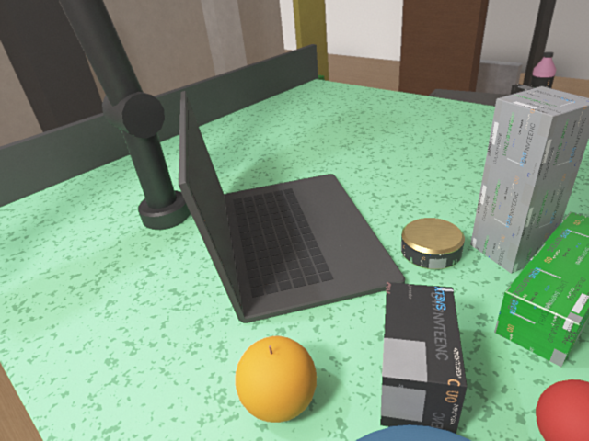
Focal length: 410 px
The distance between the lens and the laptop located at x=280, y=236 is 64.3 cm.
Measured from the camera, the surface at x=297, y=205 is 71.5 cm away.
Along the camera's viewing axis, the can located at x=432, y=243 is 55.8 cm out.
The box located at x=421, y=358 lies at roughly 36.0 cm from the camera.
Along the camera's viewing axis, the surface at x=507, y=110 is 47.3 cm out.
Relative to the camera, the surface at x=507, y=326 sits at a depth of 45.2 cm.
